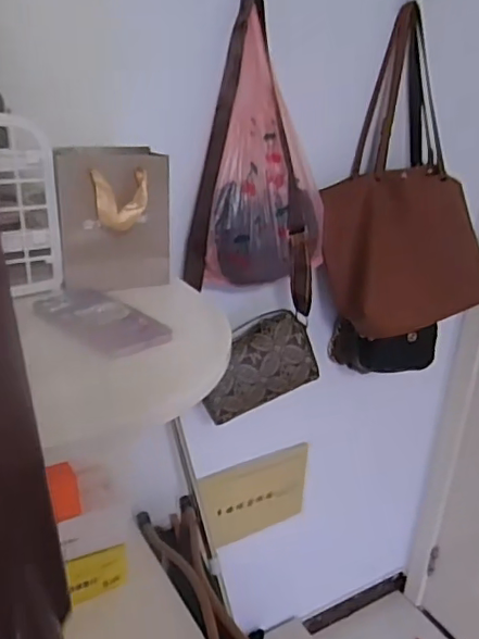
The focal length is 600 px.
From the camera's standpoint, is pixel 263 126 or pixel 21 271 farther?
pixel 263 126

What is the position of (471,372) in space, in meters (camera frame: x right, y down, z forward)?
(0.618, 0.140, 1.587)

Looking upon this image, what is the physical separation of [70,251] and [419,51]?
897 millimetres

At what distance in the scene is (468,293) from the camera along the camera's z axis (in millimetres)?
1213

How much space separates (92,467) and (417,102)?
969mm

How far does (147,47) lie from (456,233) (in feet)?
2.272

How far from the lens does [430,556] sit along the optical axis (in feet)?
5.892

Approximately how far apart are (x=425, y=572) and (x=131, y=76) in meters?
1.606

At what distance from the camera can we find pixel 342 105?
50.05 inches

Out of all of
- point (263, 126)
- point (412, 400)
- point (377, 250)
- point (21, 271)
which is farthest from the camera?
point (412, 400)

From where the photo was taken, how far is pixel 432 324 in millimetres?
1255

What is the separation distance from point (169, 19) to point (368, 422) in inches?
48.23

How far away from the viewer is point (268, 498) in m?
1.412

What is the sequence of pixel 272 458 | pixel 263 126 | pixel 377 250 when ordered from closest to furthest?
pixel 263 126 → pixel 377 250 → pixel 272 458

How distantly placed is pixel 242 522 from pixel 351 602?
0.699m

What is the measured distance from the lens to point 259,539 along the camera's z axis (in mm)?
1792

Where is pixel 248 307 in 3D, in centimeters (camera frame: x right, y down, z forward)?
(1.9, -2.6, 129.5)

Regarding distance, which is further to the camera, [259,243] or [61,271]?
[259,243]

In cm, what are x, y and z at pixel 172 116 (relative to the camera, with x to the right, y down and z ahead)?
(-12.1, -36.5, 111.4)

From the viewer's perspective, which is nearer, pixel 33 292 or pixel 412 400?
pixel 33 292

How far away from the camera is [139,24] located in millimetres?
1079

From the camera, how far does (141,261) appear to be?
2.485ft

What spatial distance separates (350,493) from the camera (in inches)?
72.77
